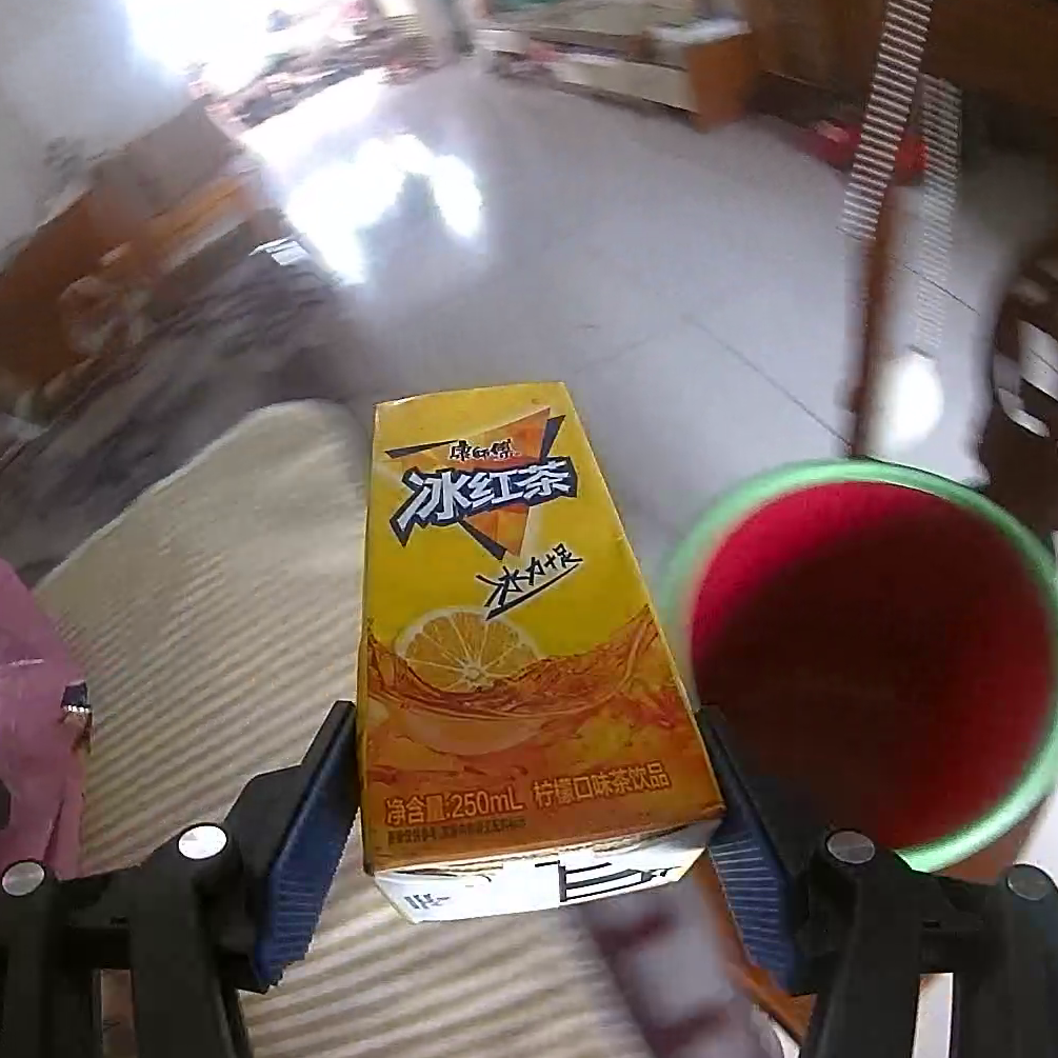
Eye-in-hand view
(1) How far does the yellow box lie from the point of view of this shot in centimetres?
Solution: 9.7
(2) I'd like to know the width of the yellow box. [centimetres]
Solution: 5.4
